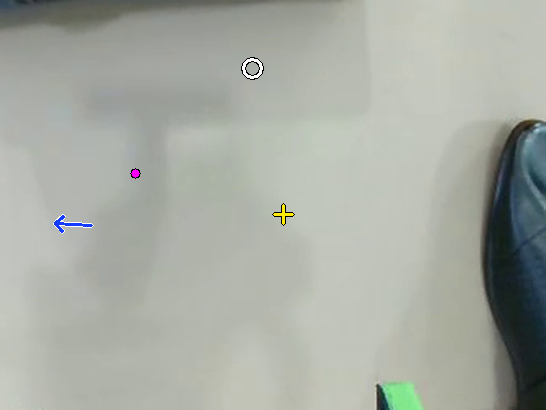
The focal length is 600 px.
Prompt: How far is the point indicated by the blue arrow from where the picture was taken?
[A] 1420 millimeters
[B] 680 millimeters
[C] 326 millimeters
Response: C

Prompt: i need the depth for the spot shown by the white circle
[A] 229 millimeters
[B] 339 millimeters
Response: B

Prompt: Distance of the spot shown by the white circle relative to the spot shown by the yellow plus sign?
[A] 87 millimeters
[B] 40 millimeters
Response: A

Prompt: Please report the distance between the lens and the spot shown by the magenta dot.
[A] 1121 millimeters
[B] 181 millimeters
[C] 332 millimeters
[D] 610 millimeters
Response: C

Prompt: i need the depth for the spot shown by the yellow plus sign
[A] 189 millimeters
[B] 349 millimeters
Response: B

